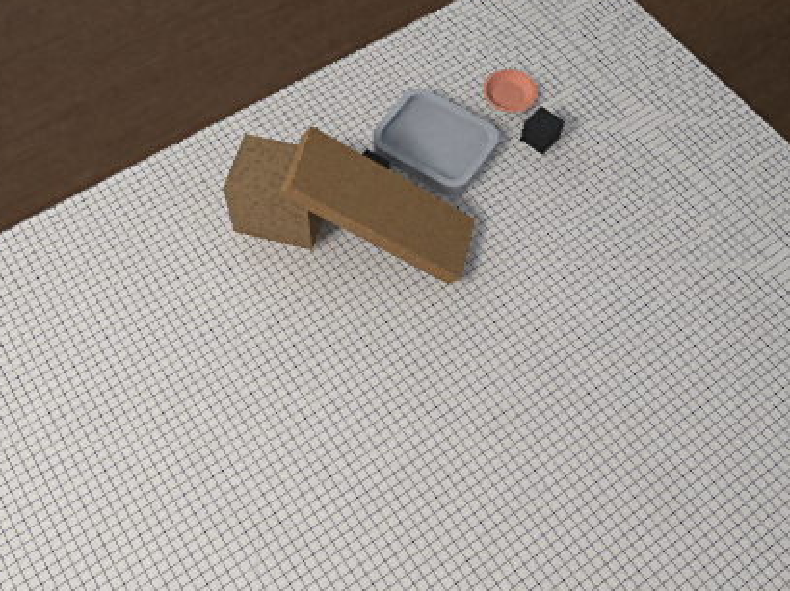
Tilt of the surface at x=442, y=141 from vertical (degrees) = 90 degrees
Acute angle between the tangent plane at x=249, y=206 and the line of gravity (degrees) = 0 degrees
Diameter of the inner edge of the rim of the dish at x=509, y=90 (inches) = 2.1 inches
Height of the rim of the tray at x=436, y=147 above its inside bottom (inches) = 0.4 inches
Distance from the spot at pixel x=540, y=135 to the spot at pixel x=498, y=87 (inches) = 3.9 inches
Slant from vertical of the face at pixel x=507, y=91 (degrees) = 88 degrees
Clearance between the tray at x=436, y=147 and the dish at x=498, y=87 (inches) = 1.1 inches
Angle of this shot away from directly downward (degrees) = 26 degrees
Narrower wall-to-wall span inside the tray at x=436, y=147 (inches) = 3.2 inches
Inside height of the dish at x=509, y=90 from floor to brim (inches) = 0.3 inches
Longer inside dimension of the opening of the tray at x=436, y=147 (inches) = 4.2 inches
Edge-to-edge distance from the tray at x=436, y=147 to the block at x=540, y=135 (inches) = 1.1 inches
